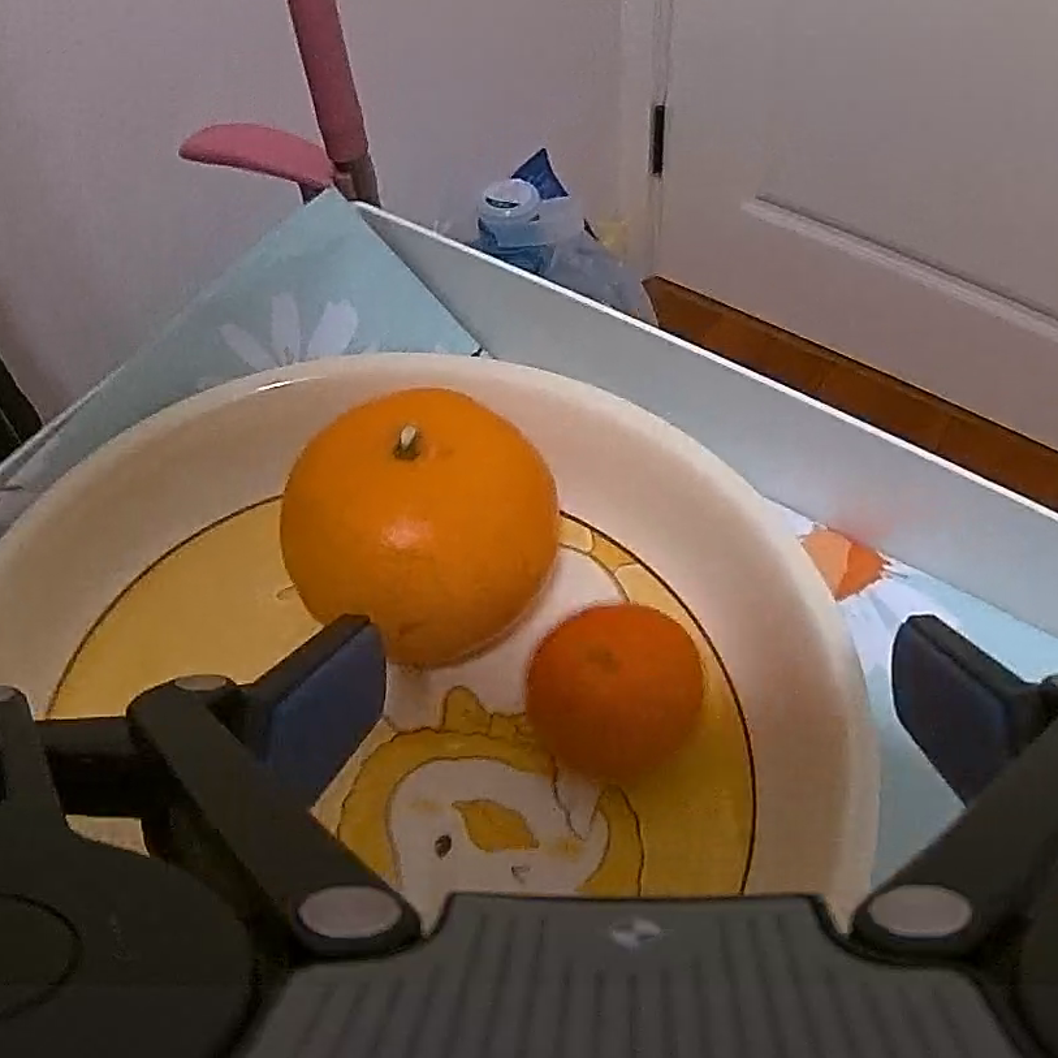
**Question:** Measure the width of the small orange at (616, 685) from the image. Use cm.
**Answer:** About 3.7 cm

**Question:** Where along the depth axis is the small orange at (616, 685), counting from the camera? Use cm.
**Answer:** About 18.0 cm

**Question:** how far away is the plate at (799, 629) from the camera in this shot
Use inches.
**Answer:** About 7.6 in

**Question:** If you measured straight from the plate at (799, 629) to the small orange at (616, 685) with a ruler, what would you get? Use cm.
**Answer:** About 4.0 cm

